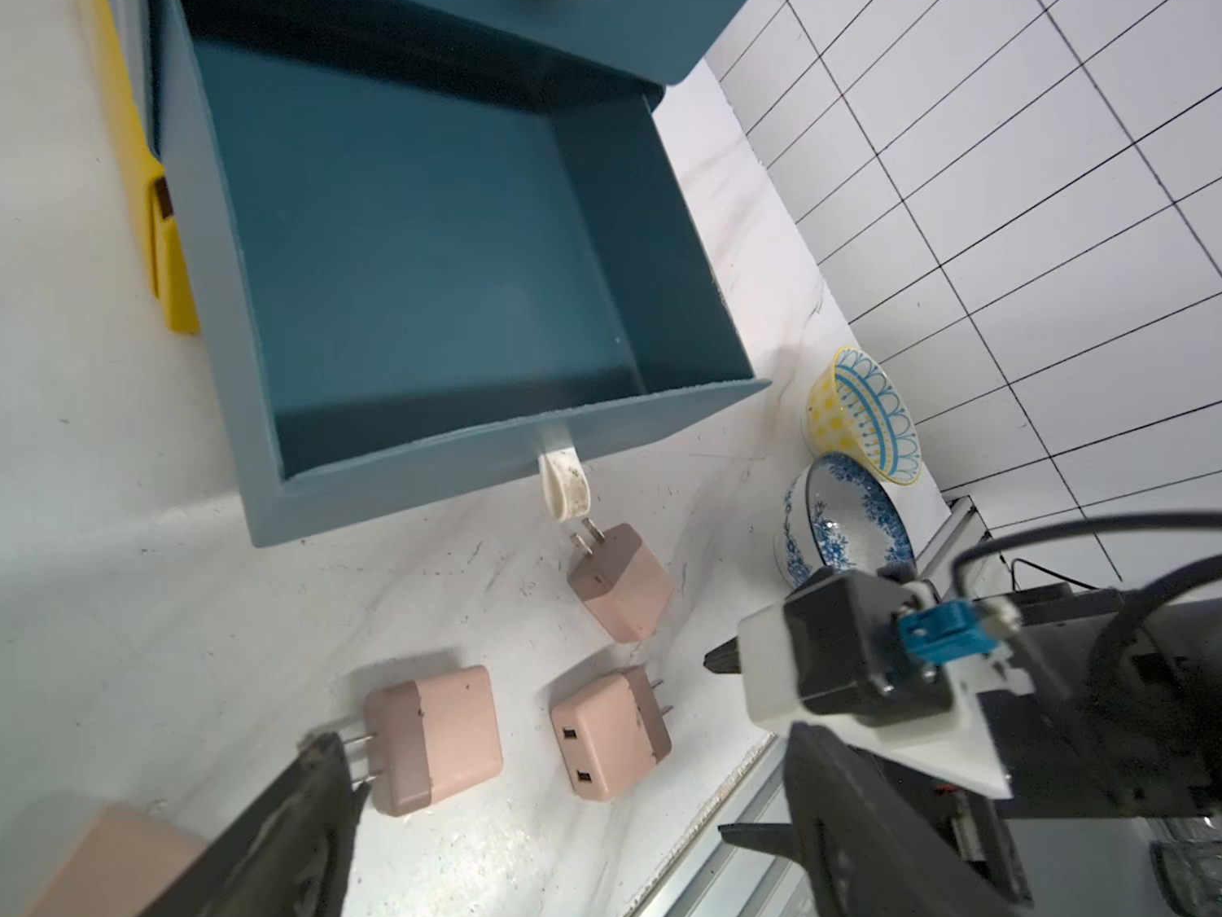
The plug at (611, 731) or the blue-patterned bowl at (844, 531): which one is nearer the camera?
The plug
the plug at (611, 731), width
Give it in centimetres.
5.2 centimetres
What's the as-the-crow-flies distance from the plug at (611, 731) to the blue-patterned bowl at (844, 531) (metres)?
0.276 metres
